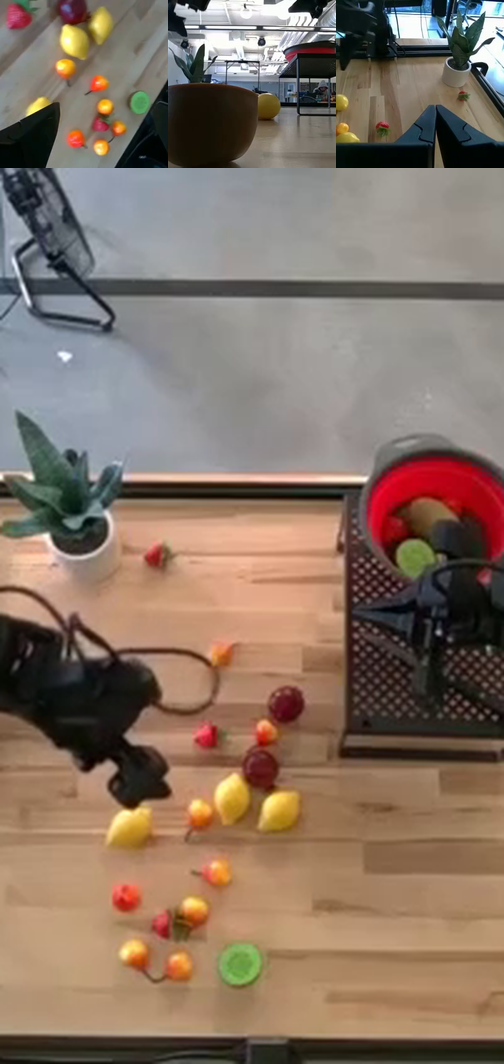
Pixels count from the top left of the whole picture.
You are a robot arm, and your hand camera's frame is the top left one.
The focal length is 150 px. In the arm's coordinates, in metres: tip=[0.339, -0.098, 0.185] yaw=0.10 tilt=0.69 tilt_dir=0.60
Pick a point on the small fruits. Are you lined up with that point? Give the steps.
Small fruits: pixel (105, 107)
Where the gripper would land if lowered vertically: (38, 93)
Gap right in the picture: about 0.120 m
Gap up in the picture: about -0.032 m
Picture right, in the arm's axes = (cos(yaw), sin(yaw)) = (cos(0.10), sin(0.10)) = (0.995, 0.100)
Picture up, in the arm's axes = (-sin(yaw), cos(yaw)) = (-0.100, 0.995)
Move = gap right * picture right + gap up * picture up = 0.120 * (0.995, 0.100) + (-0.032) * (-0.100, 0.995) = (0.123, -0.020) m
New position = tip + move = (0.339, -0.098) + (0.123, -0.020) = (0.462, -0.118) m
Length of the move = sqrt(0.123^2 + (-0.020)^2) = 0.125 m
Lined up (within 0.02 m)? 0.125 >= 0.02, so no
